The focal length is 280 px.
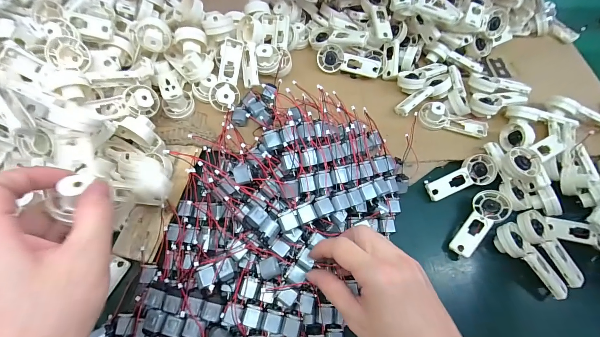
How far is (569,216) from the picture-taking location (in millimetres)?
382

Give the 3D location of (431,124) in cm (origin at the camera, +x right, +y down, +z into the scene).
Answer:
(18.5, -6.2, 39.9)

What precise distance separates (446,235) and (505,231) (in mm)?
63

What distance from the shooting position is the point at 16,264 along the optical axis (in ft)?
0.50

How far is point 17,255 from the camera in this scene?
0.15 metres

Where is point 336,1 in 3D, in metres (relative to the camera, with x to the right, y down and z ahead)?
(0.058, -0.265, 0.448)

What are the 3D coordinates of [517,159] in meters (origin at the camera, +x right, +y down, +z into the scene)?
(0.264, -0.011, 0.345)

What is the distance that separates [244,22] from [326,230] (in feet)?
0.96

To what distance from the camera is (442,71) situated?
0.44m

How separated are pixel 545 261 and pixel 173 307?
1.357 ft

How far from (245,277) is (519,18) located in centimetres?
56.4

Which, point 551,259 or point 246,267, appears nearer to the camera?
point 246,267

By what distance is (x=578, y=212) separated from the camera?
1.216 feet

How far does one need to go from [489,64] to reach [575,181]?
224 mm

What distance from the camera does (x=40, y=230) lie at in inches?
7.95

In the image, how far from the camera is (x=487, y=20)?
425 millimetres

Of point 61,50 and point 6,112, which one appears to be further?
point 61,50

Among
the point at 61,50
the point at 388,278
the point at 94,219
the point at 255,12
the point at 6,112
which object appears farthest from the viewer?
the point at 255,12

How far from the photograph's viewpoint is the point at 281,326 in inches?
11.03

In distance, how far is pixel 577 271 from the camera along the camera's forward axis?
0.33 m

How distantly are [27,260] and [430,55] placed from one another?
0.52m

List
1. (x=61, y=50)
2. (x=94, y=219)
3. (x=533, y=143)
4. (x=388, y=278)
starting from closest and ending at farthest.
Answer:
(x=94, y=219) < (x=388, y=278) < (x=61, y=50) < (x=533, y=143)

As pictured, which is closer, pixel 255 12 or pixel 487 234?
pixel 487 234
